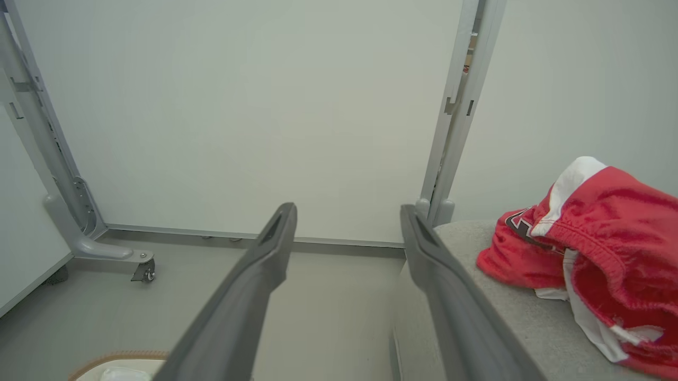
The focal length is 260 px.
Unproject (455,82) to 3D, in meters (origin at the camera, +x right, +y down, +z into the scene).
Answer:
(0.264, -0.241, 0.582)

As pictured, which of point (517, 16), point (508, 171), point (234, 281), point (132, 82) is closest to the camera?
point (234, 281)

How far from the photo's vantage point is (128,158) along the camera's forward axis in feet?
2.23

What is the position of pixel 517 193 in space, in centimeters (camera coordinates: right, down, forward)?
(48.5, 1.2, 69.7)

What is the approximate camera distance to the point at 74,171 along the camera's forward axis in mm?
695

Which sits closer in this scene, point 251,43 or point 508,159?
point 251,43

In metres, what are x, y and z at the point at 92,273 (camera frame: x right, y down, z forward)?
(-0.703, 0.240, 0.716)

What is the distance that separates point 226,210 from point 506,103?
77.1 cm

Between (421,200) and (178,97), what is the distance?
0.66 metres

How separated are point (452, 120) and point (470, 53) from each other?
14.8cm

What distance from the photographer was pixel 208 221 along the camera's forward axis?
76.8 centimetres

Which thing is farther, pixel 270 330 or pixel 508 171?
pixel 508 171

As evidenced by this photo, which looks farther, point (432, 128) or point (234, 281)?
point (432, 128)

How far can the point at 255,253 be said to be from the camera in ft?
0.27

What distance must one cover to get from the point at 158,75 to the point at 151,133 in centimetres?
14.7

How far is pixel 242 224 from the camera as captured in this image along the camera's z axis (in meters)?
0.77

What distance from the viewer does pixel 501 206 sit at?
2.355 feet

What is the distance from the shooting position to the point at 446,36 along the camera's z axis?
0.54m

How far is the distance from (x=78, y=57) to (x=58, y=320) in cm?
62.3

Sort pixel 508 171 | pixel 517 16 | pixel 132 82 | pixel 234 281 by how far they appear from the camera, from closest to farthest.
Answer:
1. pixel 234 281
2. pixel 517 16
3. pixel 132 82
4. pixel 508 171

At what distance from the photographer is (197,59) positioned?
0.56m

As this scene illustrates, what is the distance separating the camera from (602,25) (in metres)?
0.51

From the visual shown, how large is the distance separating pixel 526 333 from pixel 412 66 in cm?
51.9
